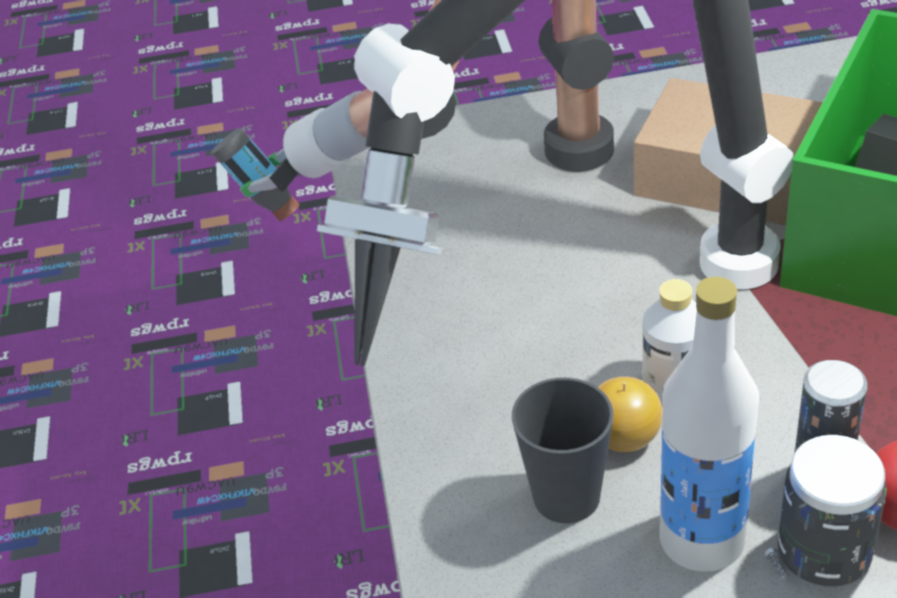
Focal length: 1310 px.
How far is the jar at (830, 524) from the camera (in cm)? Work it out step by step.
True size ≈ 13.1 cm
Edges: (823, 585), (841, 436)
Size in pixels = √((841 − 823)² + (585 − 436)²) = 150 px
Depth = focal length × true size / size in pixels = 1310 × 13.1 / 150 = 114.4 cm
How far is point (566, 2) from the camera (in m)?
1.454
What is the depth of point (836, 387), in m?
1.120
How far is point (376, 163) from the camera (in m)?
1.172
